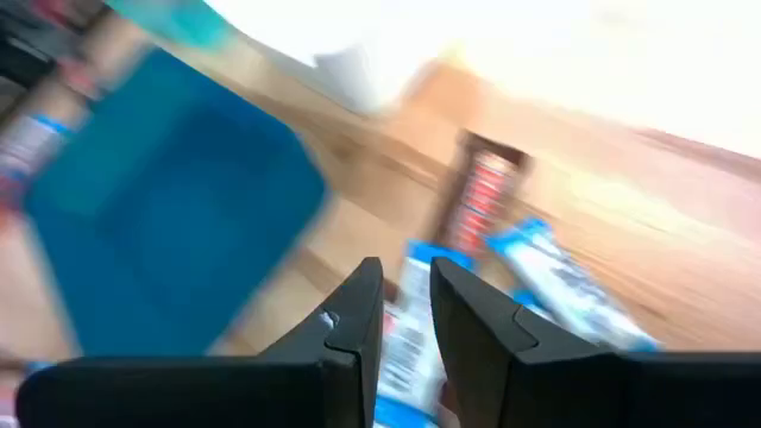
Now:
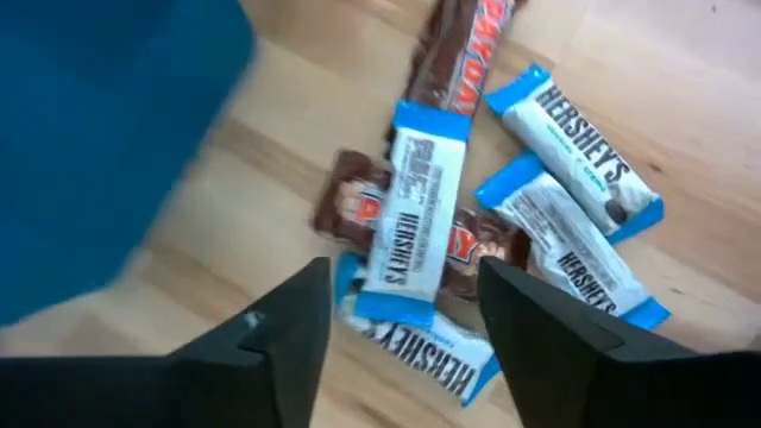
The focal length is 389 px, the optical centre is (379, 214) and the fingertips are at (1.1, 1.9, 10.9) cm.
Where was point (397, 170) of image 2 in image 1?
[406, 293]
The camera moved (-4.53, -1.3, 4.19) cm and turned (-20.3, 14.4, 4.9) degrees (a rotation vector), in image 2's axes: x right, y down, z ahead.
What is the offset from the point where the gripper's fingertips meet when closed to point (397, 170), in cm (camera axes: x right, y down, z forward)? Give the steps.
In image 1: (406, 293)
Lens distortion: small
Corrected for the turn = (406, 293) rotated by (20.3, -14.4, -4.9) degrees = (307, 155)
Disparity in x = 307 - 397 = -90 px
Pixels from centre = 307 - 379 = -72 px
Depth = (focal length × move right - pixels from centre × move ahead) / disparity = (389 × (-4.53) - (-72) × 4.19) / (-90) = (-1762.17 - (-301.68)) / (-90) = -1460.49 / (-90) = 16.2 cm
Right of the camera = (x - centre x) × depth / focal length = (397 - 379) × 16.2 / 389 = 0.7 cm
Down from the camera = (y - centre y) × depth / focal length = (170 - 214) × 16.2 / 389 = -1.8 cm
From the fingertips = (right, down, depth) - fingertips = (0.7, -1.8, 16.2) - (1.1, 1.9, 10.9) = (-0.4, -3.7, 5.3) cm
If I closed now, would that point be between the fingertips? no
